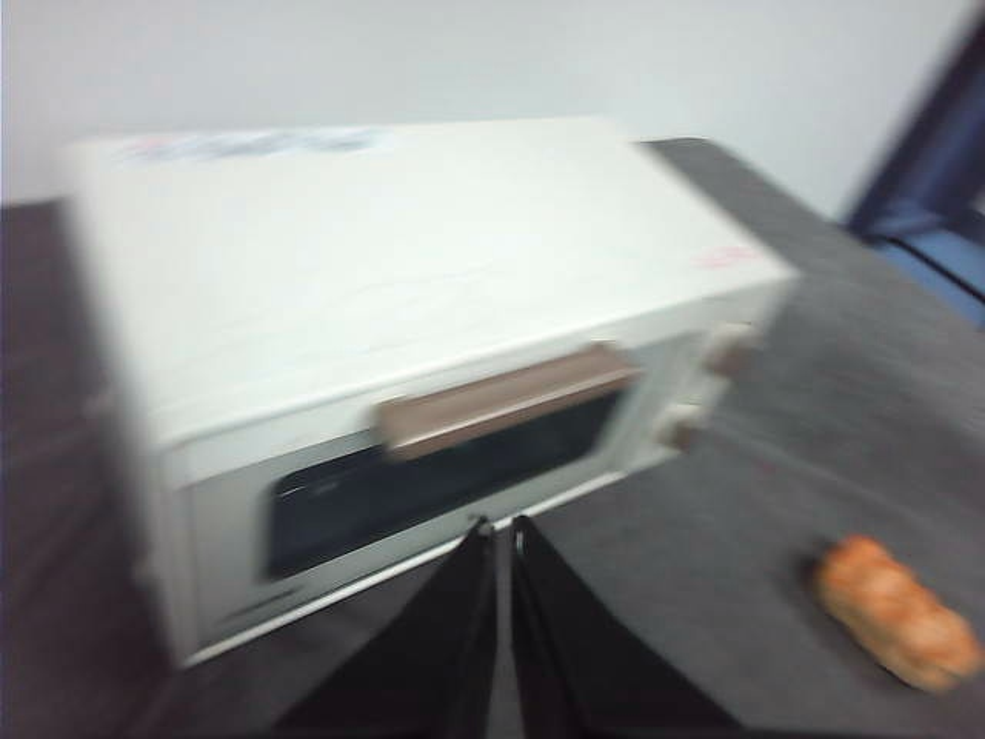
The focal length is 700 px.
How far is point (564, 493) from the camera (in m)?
0.492
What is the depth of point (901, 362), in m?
0.783
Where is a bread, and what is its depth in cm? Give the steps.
Position in the image: (894, 616)
Edges: (868, 650), (924, 588)
Apparent span = √((924 - 868)² + (650 - 588)²) = 84 px
Real span ≈ 5.8 cm
Distance from the camera = focal length · real span / apparent span = 700 · 5.8 / 84 = 48.3 cm
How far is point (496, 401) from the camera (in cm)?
31.1
